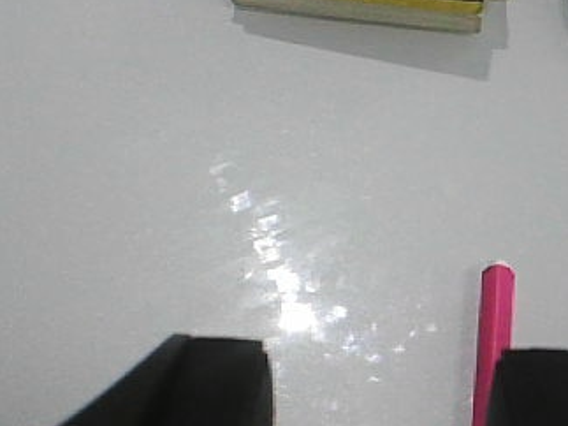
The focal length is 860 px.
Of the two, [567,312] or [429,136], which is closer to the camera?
[567,312]

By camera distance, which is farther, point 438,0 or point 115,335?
point 438,0

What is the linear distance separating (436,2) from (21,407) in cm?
31.7

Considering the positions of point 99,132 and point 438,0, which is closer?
point 99,132

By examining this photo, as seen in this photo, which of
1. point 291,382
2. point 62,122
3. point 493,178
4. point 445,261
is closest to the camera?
point 291,382

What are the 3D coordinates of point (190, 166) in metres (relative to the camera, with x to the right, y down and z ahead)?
(-0.049, -0.025, 0.465)

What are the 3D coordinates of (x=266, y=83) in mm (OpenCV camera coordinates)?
(-10, -74, 501)

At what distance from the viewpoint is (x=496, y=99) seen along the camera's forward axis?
0.490m

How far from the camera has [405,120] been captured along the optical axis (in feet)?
1.579

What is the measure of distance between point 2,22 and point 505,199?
312 mm

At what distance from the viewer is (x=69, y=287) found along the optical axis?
423 mm

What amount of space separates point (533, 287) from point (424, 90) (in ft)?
0.465

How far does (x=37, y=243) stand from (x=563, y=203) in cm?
26.6

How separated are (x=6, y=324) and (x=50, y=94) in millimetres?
145

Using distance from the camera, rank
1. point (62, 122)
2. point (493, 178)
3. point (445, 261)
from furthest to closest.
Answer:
point (62, 122) > point (493, 178) > point (445, 261)

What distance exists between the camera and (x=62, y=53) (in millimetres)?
517

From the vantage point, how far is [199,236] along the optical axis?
43.8cm

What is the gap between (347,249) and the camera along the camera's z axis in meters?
0.431

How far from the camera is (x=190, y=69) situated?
1.669 feet

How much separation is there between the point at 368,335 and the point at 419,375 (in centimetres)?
3.1

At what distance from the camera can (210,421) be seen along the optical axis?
3.91 inches

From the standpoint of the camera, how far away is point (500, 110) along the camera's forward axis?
0.484 metres

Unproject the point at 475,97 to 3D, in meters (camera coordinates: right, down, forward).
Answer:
(0.111, -0.067, 0.491)
